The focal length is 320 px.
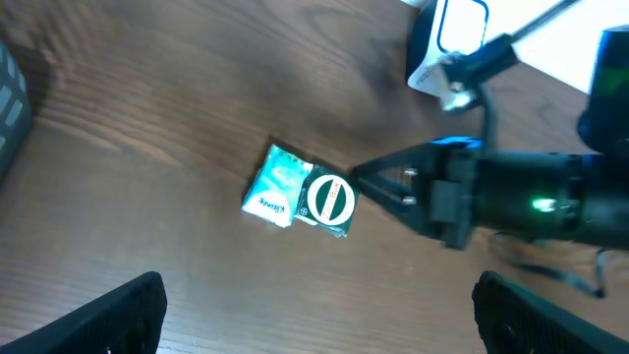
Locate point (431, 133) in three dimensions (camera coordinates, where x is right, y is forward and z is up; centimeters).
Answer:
(16.6, 46.2, 6.5)

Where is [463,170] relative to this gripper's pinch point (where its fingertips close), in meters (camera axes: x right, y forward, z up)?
(0.094, 0.108, 0.038)

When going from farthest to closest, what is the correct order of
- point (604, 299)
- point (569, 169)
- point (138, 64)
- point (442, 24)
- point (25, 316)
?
1. point (604, 299)
2. point (442, 24)
3. point (138, 64)
4. point (25, 316)
5. point (569, 169)

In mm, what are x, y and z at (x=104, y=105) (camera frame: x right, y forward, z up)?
(-216, 321, 73)

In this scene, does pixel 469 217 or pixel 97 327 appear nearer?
pixel 97 327

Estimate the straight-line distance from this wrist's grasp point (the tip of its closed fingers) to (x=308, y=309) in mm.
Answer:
273

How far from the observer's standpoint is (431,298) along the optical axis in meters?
0.401

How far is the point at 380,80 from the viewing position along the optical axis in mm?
451

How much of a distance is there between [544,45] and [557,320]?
0.639 metres

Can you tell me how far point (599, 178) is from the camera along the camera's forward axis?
0.592 ft

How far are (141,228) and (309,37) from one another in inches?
12.15

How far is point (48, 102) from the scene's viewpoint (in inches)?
11.98

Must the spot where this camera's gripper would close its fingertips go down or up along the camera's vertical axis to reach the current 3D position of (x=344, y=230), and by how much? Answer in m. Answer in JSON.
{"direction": "down", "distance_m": 0.025}

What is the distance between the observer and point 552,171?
0.193 meters

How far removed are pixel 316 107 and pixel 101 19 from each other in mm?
254

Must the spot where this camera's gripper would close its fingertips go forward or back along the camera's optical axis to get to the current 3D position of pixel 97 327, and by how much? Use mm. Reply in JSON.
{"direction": "back", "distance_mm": 27}

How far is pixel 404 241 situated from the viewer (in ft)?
1.333

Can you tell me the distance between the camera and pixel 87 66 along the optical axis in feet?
1.062

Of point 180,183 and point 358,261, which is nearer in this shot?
point 180,183

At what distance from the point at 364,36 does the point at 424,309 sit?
377mm

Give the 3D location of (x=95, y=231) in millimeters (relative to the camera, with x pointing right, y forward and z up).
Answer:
(-207, 295, -50)

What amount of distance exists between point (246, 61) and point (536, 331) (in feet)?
1.268

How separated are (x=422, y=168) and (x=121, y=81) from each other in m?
0.314

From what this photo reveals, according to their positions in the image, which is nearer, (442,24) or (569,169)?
(569,169)

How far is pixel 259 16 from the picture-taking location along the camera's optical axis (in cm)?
40.7

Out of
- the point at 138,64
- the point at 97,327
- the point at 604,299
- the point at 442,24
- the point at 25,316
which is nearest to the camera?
the point at 97,327

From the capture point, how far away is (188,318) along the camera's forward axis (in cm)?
30.5
